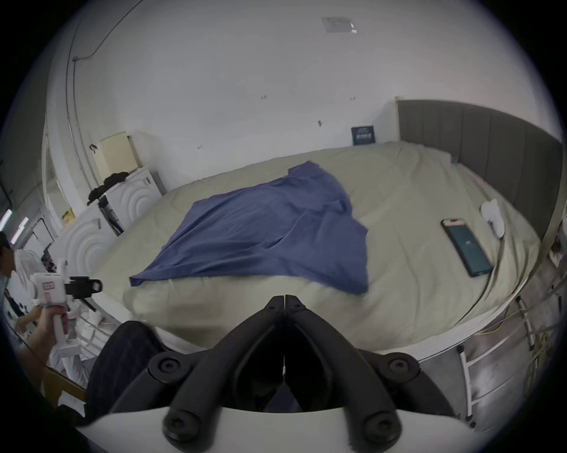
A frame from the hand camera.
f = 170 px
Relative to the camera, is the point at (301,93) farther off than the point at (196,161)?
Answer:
no
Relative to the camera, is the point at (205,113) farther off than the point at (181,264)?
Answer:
yes
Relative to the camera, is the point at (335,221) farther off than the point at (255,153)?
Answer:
no
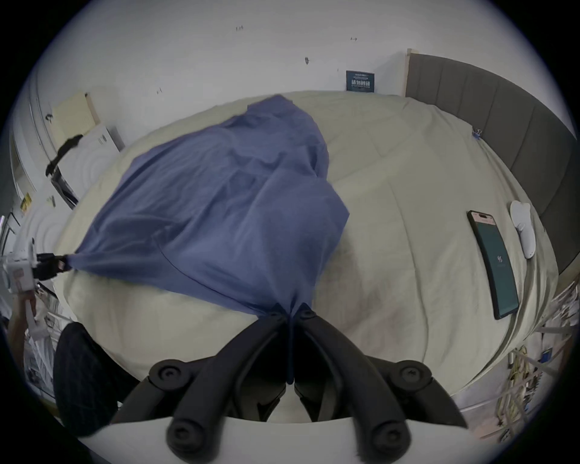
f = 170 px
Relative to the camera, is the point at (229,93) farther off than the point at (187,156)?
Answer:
yes
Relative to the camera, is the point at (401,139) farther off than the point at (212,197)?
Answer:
yes
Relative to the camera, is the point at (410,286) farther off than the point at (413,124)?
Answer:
no
